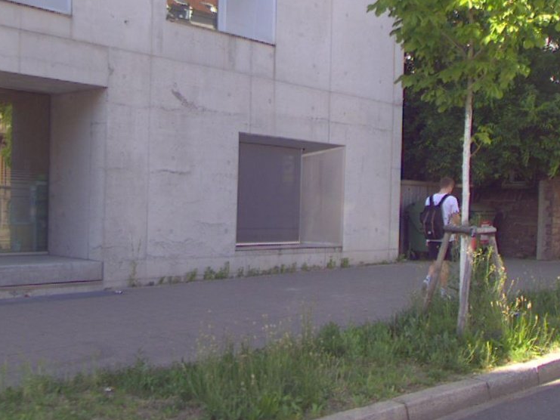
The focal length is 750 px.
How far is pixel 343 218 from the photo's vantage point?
53.4 ft

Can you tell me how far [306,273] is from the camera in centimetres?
1455

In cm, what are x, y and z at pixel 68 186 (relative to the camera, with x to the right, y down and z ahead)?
(-351, -37, 1213)

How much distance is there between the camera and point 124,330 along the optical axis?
8.12 metres

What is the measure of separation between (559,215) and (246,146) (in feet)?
33.4

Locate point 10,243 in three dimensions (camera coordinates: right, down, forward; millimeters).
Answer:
(-4453, 535, 12014)

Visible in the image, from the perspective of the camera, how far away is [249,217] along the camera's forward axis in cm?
1443

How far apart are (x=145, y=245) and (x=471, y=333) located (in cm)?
612

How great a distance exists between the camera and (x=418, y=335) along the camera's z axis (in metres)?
7.70

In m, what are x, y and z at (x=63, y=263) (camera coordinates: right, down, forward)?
(-3.26, 0.77, 11.03)

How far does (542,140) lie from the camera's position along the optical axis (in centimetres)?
1850

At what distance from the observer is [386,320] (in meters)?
8.78

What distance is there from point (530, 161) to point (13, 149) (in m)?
12.3

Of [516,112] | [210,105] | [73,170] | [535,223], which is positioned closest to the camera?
[73,170]

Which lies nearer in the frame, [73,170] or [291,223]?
[73,170]

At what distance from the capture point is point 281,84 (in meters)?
14.6

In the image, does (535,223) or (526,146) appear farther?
(535,223)

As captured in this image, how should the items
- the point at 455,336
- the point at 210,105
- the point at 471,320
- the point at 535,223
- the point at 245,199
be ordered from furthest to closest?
the point at 535,223, the point at 245,199, the point at 210,105, the point at 471,320, the point at 455,336

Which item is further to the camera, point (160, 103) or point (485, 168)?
point (485, 168)

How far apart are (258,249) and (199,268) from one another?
1.53m

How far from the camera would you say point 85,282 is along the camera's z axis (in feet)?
37.3

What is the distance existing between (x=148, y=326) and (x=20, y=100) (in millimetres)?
6754

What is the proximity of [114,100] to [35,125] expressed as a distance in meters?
2.35
